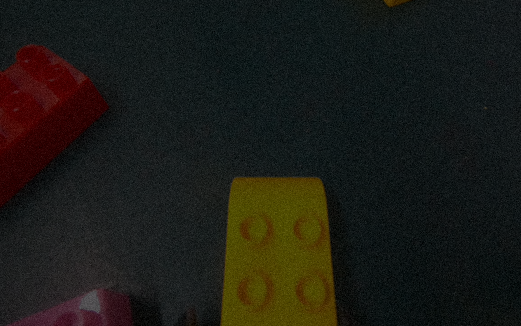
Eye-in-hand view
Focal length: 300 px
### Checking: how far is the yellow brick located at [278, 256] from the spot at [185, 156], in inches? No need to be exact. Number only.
2

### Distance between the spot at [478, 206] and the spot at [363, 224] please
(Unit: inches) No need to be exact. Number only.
2

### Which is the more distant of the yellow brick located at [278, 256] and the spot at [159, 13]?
spot at [159, 13]

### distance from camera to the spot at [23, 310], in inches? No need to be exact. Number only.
4

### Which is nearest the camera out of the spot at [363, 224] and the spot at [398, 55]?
spot at [363, 224]

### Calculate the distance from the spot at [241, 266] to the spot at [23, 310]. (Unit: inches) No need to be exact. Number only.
3

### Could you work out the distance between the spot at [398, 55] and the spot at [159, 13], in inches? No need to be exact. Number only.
5

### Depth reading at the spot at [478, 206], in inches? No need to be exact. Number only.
5

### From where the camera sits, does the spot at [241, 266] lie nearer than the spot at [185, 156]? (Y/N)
Y.

